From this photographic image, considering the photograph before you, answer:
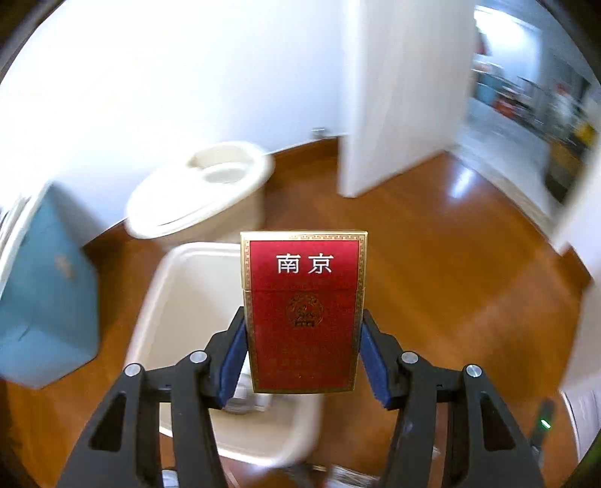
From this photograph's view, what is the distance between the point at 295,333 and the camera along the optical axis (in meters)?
0.10

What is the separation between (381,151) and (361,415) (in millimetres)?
693

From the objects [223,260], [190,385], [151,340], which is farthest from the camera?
[223,260]

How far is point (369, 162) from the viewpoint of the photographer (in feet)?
2.07

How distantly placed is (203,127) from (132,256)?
1.562 ft

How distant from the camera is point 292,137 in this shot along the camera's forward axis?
0.76m

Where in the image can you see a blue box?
(45, 282)

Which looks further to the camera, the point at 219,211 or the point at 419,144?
the point at 419,144

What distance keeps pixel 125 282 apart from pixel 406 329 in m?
0.80

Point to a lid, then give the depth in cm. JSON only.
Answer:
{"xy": [203, 191], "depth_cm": 48.6}

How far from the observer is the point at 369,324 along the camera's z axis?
0.10 m

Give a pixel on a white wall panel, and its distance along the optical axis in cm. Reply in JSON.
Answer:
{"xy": [390, 112], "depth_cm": 52.3}

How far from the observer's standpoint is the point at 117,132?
417 millimetres

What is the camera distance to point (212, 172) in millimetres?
622

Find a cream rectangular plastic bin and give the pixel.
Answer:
(176, 300)

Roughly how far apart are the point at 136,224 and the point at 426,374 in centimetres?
57.3

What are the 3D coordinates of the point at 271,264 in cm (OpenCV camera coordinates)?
(-1.1, 0.5, 9.8)

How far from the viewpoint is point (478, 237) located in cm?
61.4

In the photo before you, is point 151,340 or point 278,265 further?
point 151,340

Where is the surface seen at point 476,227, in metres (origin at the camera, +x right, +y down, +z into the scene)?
(0.633, -0.090, 0.642)

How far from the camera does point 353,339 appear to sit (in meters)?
0.10
